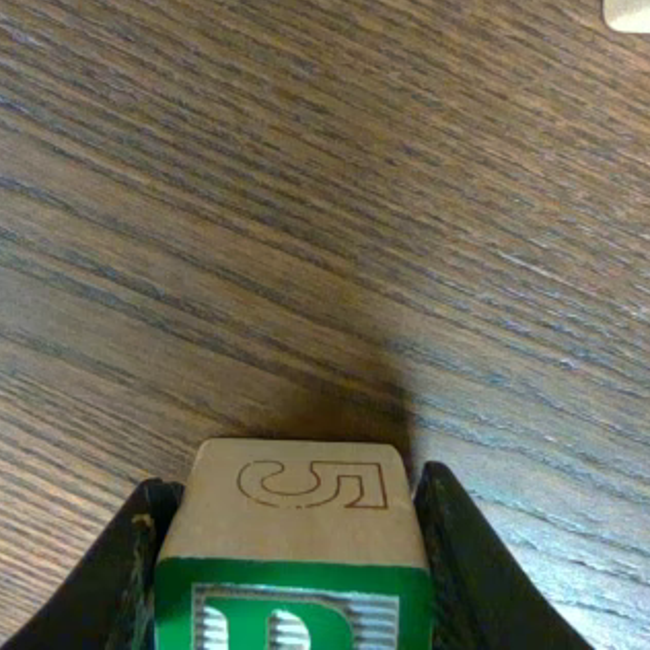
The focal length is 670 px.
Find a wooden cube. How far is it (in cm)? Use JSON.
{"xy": [291, 564], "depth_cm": 7.0}
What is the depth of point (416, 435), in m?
0.10
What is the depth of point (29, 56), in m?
0.09
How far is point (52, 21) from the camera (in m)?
0.09
